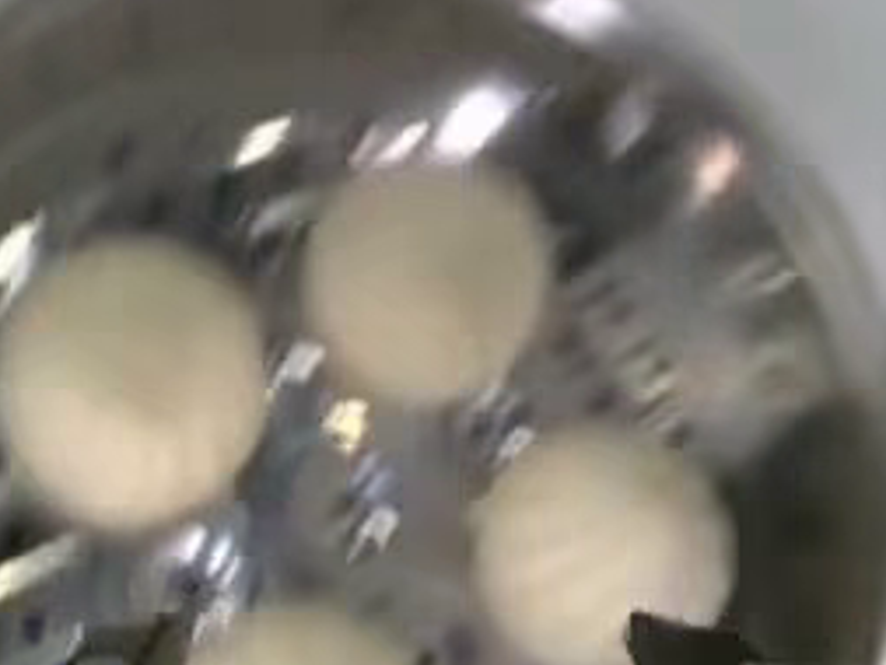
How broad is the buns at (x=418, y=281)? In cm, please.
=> 7.1cm
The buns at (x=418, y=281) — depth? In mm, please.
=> 332mm
